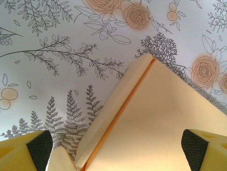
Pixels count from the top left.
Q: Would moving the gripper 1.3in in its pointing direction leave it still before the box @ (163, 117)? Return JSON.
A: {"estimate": false}
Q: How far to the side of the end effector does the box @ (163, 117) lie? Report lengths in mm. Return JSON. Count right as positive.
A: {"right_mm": 38}
